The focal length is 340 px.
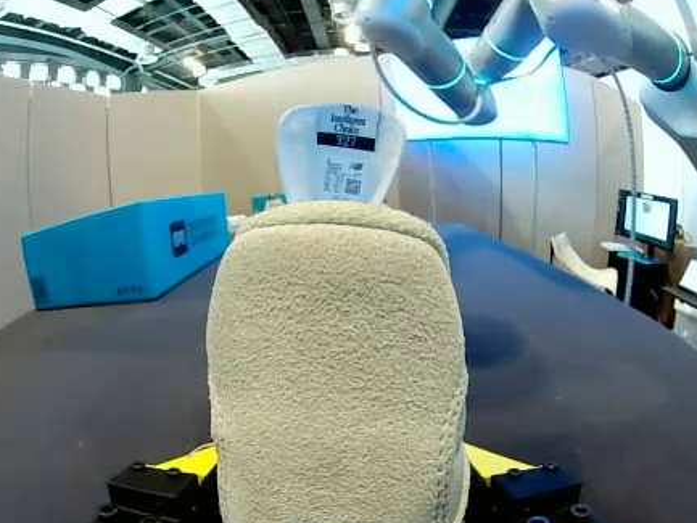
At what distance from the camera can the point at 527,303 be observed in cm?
35.5

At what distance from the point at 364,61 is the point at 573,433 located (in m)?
2.622

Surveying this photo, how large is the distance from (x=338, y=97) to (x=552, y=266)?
219.5 cm

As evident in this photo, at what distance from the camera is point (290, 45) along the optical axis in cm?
531.9

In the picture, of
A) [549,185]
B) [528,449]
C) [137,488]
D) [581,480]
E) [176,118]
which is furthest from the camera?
[176,118]

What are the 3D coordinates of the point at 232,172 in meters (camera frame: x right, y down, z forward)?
(-0.905, -0.725, 2.540)

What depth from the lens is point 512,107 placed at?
1584mm

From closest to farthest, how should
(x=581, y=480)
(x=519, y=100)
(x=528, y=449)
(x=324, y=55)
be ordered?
1. (x=581, y=480)
2. (x=528, y=449)
3. (x=519, y=100)
4. (x=324, y=55)

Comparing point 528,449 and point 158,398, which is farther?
point 158,398

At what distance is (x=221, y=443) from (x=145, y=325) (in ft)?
1.139

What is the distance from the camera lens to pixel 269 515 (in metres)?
0.051

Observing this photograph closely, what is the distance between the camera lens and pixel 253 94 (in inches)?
95.02

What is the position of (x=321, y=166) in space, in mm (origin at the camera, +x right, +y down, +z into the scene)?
(-16, -58, 202)

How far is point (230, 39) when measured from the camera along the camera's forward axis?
15.018ft

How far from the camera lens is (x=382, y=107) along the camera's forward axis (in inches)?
89.18

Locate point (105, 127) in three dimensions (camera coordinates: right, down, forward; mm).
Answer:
(-1763, -1080, 1916)

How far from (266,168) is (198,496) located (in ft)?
8.585

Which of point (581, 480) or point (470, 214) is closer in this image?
point (581, 480)

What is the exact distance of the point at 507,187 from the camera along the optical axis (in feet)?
6.929

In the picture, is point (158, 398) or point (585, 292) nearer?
point (158, 398)

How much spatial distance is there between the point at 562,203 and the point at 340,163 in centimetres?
243.3

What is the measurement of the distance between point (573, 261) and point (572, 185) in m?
0.628

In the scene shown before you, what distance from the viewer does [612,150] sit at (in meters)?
1.937
